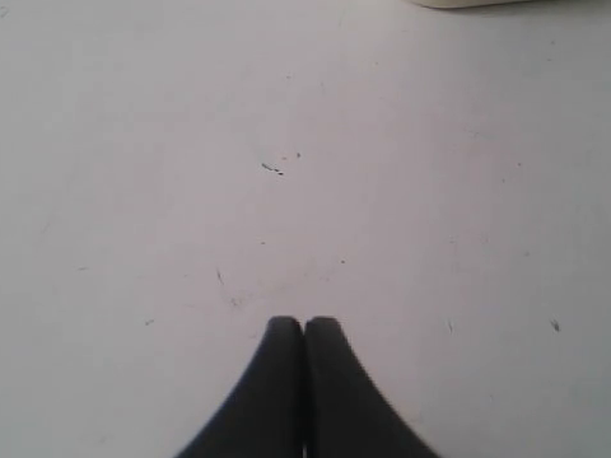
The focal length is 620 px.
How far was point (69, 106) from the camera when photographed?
1.150 ft

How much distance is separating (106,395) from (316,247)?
4.08 inches

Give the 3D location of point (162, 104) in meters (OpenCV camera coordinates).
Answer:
(-0.081, -0.070, 0.349)

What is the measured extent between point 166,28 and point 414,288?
0.830 feet

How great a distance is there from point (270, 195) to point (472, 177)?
9.8cm

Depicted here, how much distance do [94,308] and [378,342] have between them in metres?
0.115

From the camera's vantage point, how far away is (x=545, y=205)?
29.1 cm

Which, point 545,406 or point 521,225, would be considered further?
point 521,225

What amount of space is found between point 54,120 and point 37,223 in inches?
3.08

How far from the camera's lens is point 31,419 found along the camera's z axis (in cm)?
22.6

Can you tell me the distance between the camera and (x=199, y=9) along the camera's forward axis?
0.421 meters

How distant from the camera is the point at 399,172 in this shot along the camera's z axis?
1.010ft

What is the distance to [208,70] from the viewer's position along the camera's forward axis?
0.371 m

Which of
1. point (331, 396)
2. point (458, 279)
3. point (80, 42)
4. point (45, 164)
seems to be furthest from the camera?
point (80, 42)

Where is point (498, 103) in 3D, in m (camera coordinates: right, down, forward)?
(0.105, -0.069, 0.342)

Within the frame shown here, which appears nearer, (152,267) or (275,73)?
(152,267)

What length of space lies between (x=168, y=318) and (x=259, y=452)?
18.5 cm

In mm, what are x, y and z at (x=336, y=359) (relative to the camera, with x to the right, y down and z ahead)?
(5, 20, 98)

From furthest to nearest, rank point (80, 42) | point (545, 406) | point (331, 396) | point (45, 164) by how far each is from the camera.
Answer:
1. point (80, 42)
2. point (45, 164)
3. point (545, 406)
4. point (331, 396)

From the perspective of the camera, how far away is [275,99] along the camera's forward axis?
350mm

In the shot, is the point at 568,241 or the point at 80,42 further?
the point at 80,42

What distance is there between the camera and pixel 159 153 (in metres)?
0.322

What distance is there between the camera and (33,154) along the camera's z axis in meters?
0.323
